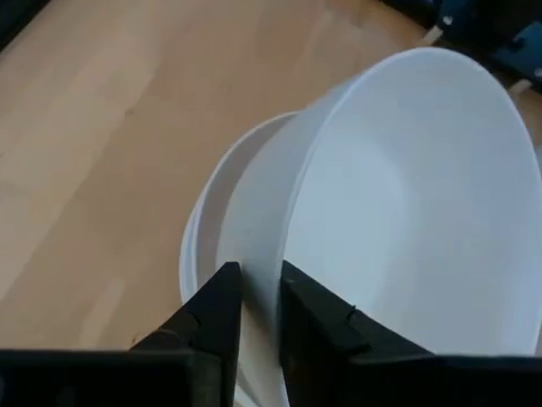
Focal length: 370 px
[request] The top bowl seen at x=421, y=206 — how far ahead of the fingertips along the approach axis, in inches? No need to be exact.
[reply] Approx. 3 inches
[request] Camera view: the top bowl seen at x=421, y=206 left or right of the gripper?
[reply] Right
